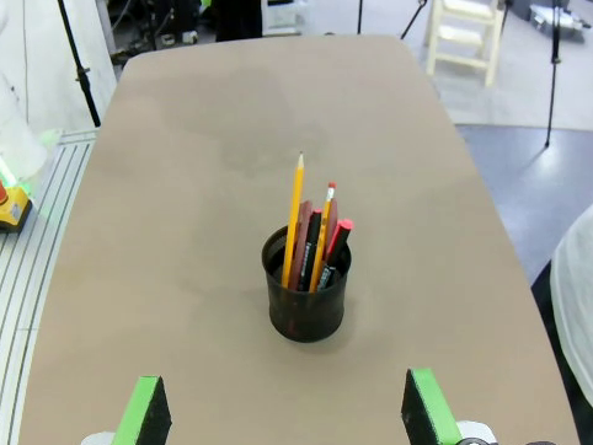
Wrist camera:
What's farther from the viewpoint: point [557, 121] or point [117, 177]? Reply in plain English. Answer: That would be point [557, 121].
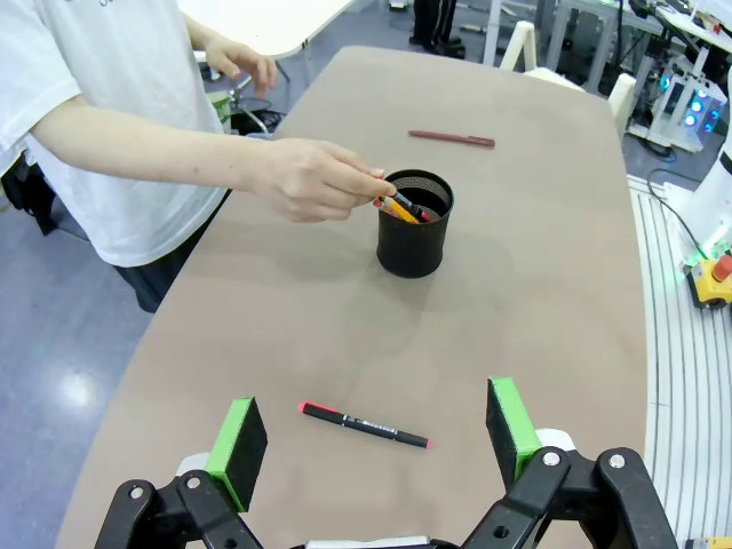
What's farther from the viewpoint: point [132, 387] or point [104, 367]? Reply in plain English. Answer: That would be point [104, 367].
